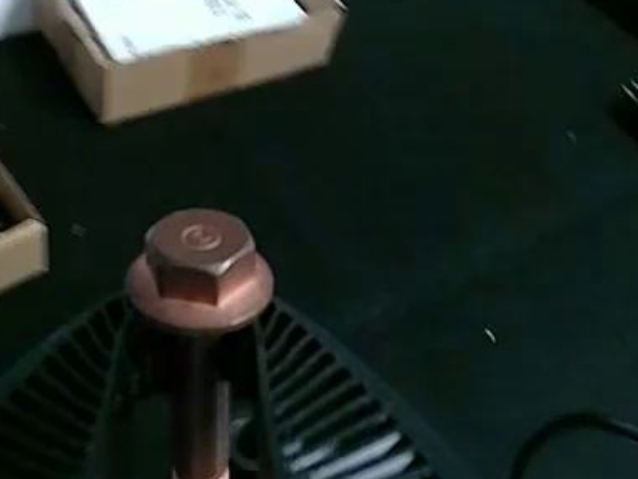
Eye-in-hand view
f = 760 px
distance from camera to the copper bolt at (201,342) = 0.12 m.
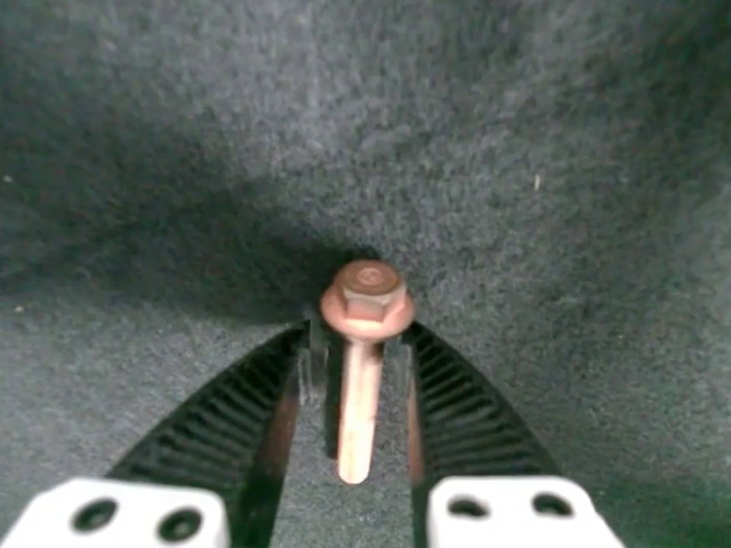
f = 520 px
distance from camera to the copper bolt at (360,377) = 0.12 m.
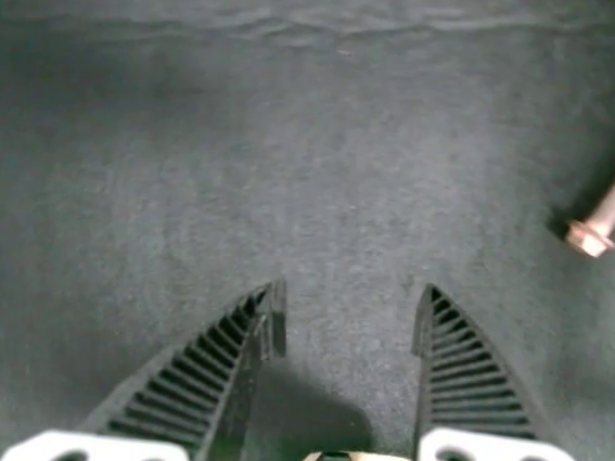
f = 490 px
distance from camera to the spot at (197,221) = 0.22 m.
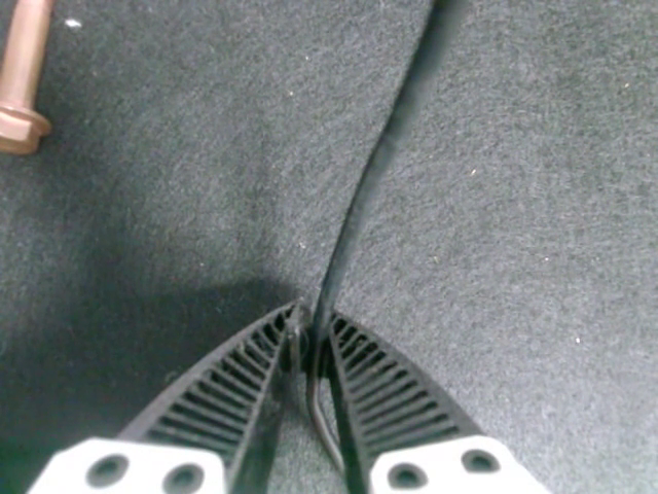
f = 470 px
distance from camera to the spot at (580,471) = 0.14 m.
